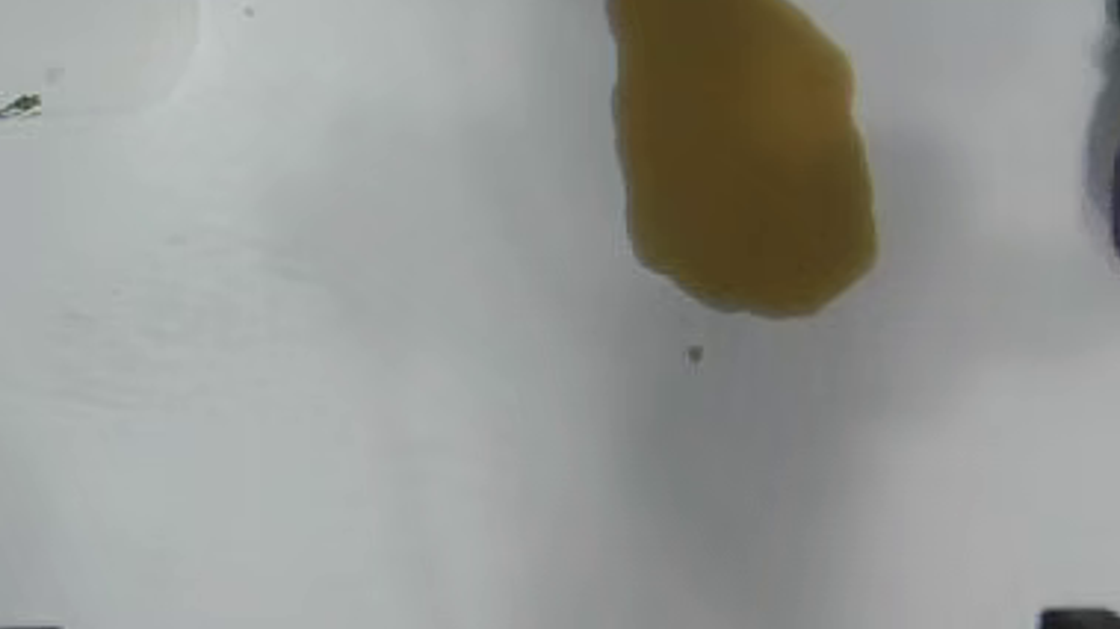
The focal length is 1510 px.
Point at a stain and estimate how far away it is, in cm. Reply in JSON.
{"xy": [734, 101], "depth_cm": 35.1}
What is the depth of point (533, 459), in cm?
38.3
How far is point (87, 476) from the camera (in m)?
0.464
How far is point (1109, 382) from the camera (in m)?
0.311
